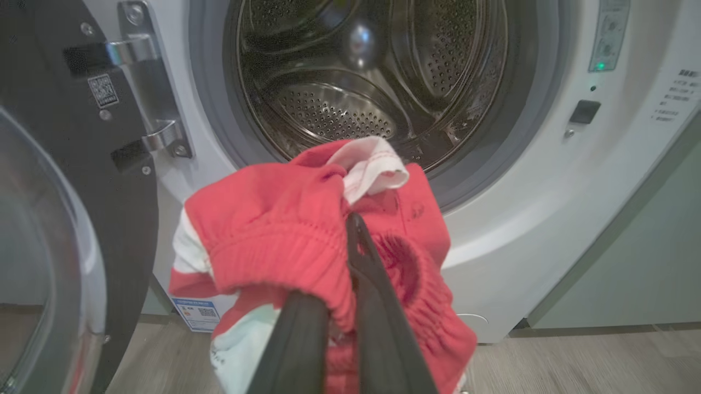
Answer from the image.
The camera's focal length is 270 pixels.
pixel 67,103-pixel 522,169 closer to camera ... Pixel 67,103
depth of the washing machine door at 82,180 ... 19 cm
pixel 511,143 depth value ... 28 cm
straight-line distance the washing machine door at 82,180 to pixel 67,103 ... 5 cm
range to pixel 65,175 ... 17 cm
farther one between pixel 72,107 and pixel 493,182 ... Pixel 493,182
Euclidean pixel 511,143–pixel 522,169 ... 4 cm
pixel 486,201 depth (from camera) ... 33 cm
